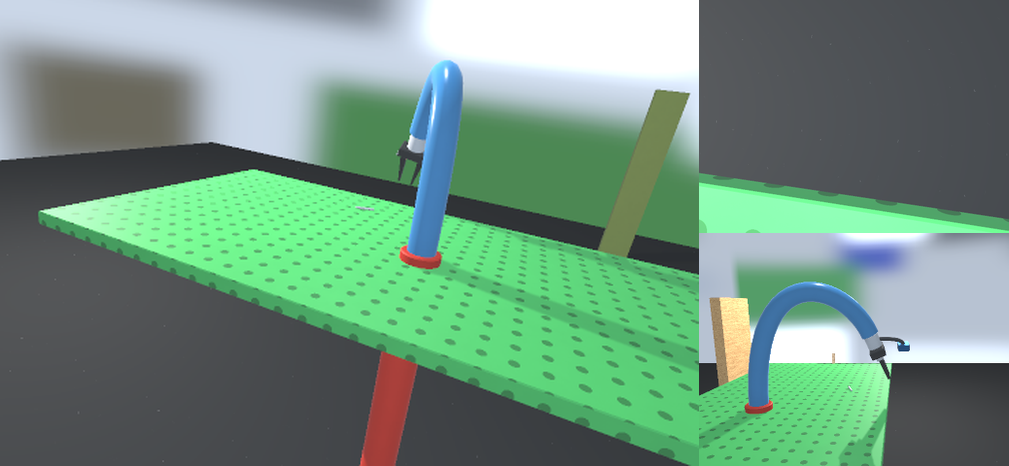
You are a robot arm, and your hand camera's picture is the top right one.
Q1. Where along the depth axis is the point at (856, 167), counting from the camera (centimeters)? A rough figure will do.
A1. 101 cm.

Q2. Report the depth value at the point at (785, 162). In centimeters, please. A rough figure will do.
A2. 106 cm.

Q3. Give me the depth of the point at (982, 182). In centimeters, please. A rough figure will do.
A3. 95 cm.

Q4. Could you estimate how far the point at (748, 48) is from the camera (centimeters)? A rough figure will do.
A4. 110 cm.

Q5. how far away is the point at (886, 81) from the camera in this shot
In centimeters, please. A rough figure will do.
A5. 101 cm.

Q6. For this image, determine the depth of the point at (814, 96). In centimeters, please. A rough figure will do.
A6. 105 cm.

Q7. Estimate the distance between the camera and the point at (804, 88). In centimeters, please. A rough figure will do.
A7. 106 cm.

Q8. Estimate how far the point at (856, 167) lies from the point at (804, 88) in the physical scene. In centimeters, please. A rough figure will do.
A8. 38 cm.

